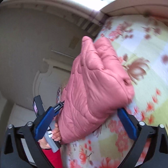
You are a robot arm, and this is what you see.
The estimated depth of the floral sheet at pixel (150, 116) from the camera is 7 cm.
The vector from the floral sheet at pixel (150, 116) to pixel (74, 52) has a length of 118 cm.
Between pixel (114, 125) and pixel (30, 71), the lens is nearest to pixel (114, 125).
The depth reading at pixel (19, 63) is 109 cm.
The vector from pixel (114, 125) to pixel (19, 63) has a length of 165 cm.
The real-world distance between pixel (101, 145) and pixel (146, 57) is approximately 20 cm.
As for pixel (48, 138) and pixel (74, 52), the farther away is pixel (74, 52).
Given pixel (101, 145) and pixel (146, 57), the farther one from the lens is pixel (101, 145).
